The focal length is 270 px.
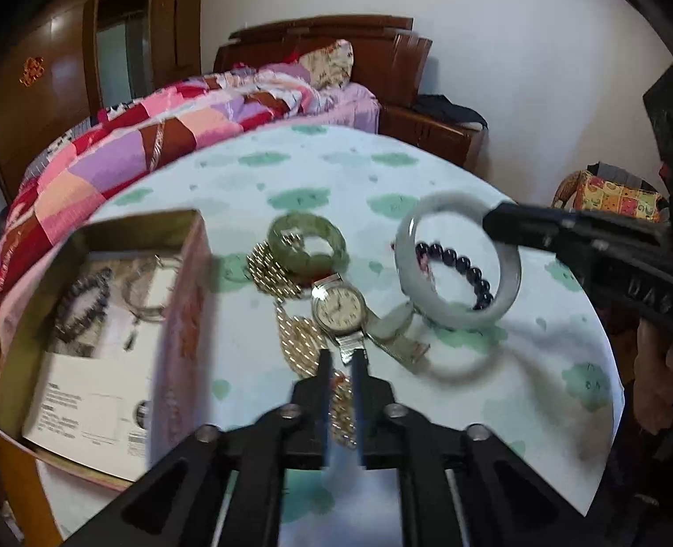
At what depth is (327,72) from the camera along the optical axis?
123.4 centimetres

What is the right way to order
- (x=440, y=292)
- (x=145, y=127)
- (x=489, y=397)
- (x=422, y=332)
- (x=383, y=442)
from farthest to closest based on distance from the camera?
(x=145, y=127) > (x=440, y=292) > (x=422, y=332) > (x=489, y=397) > (x=383, y=442)

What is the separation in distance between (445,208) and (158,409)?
16.7 cm

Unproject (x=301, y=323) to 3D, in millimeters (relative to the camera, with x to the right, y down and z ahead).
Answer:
(-23, 32, 174)

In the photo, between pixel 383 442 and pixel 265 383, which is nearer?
pixel 383 442

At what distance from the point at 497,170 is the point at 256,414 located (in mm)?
1796

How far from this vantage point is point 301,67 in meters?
1.239

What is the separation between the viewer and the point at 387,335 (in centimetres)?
17.1

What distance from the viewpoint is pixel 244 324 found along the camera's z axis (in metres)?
0.172

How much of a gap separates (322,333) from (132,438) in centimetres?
14.0

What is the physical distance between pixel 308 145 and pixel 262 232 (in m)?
0.207

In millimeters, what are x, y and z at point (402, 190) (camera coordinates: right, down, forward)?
(76, -96, 299)

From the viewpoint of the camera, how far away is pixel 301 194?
284 millimetres

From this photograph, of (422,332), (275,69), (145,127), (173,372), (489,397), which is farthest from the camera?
(275,69)

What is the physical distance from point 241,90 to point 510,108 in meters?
1.441

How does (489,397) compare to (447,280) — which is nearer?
(489,397)

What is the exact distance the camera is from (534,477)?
0.038 m

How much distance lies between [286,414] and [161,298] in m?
0.157

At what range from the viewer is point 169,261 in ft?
0.664

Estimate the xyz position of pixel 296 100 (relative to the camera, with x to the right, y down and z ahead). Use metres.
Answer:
(-0.171, -0.747, 0.995)

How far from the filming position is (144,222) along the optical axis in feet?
0.608

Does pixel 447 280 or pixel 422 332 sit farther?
pixel 447 280

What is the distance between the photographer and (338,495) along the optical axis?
0.326ft
